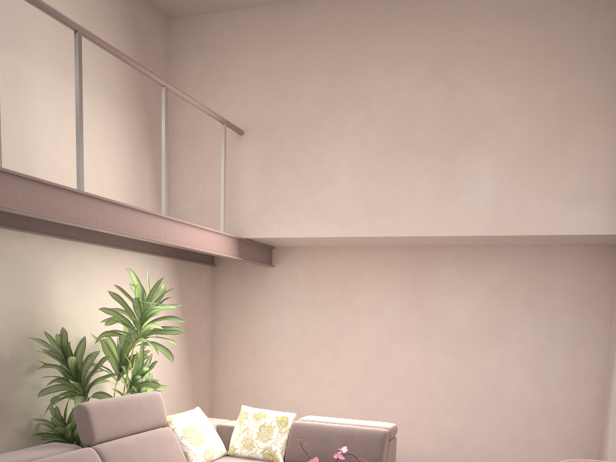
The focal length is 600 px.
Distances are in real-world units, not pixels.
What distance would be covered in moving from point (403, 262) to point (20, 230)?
10.9ft

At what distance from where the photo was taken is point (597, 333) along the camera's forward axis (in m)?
5.23

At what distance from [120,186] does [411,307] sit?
286 centimetres

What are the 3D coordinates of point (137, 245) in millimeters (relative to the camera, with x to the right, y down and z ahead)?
(-1505, 140, 5580)

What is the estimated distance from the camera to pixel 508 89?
17.0 ft

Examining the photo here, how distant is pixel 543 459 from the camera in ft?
17.1

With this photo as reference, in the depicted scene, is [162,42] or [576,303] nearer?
[576,303]

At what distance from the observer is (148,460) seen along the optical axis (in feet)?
12.4

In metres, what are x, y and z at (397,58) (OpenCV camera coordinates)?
(0.76, -1.39, 5.58)

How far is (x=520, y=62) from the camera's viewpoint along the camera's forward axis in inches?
204

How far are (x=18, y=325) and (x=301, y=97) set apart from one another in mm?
3087

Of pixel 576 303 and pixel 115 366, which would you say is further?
pixel 576 303

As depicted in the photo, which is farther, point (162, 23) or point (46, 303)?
point (162, 23)

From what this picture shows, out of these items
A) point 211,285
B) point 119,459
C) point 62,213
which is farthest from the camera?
point 211,285

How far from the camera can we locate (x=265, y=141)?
595cm

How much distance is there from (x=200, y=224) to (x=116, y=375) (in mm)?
1844

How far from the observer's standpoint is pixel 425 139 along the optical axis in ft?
17.7

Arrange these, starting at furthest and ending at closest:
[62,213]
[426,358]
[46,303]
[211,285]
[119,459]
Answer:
[211,285], [426,358], [46,303], [62,213], [119,459]

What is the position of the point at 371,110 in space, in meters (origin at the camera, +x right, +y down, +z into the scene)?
(0.55, -0.99, 5.60)

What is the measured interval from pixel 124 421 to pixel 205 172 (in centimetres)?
292

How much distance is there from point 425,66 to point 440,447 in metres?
3.39

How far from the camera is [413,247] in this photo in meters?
5.98

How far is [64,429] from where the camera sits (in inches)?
166
